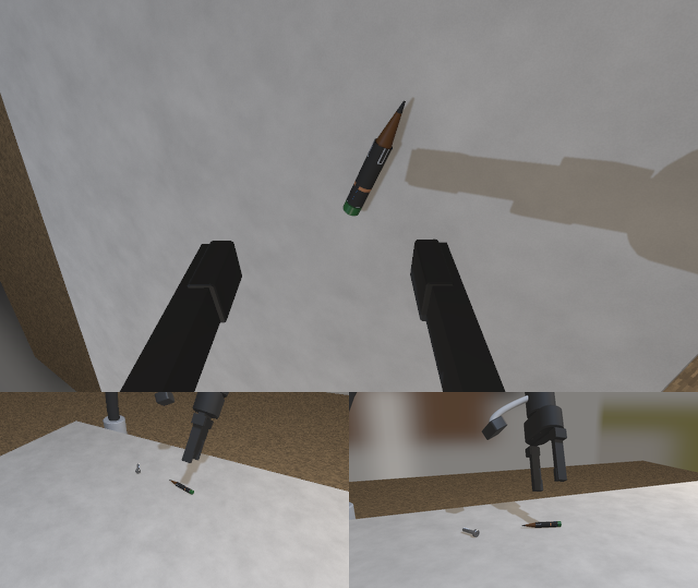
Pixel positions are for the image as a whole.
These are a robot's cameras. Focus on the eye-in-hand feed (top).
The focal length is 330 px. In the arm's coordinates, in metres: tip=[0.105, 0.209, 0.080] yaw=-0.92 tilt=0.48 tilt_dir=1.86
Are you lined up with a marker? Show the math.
Marker: pixel (372, 166)
Going straight down, the gripper lands at: (389, 192)
Gap right in the picture: about -0.007 m
Gap up in the picture: about 0.022 m
Picture right, in the arm's axes = (cos(yaw), sin(yaw)) = (cos(-0.92), sin(-0.92)) = (0.606, -0.796)
Picture up, in the arm's axes = (-sin(yaw), cos(yaw)) = (0.796, 0.606)
Move = gap right * picture right + gap up * picture up = -0.007 * (0.606, -0.796) + 0.022 * (0.796, 0.606) = (0.013, 0.019) m
Target = tip + move = (0.105, 0.209) + (0.013, 0.019) = (0.118, 0.228) m
Distance to move = sqrt(0.013^2 + 0.019^2) = 0.023 m
Lined up (within 0.02 m)? 0.023 >= 0.02, so no
